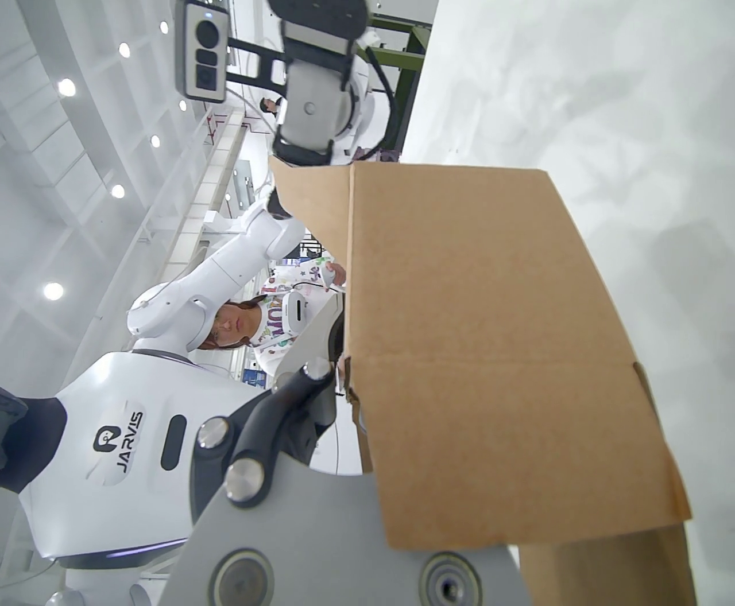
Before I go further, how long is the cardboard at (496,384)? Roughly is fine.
11cm.

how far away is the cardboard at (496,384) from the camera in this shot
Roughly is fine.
6cm.

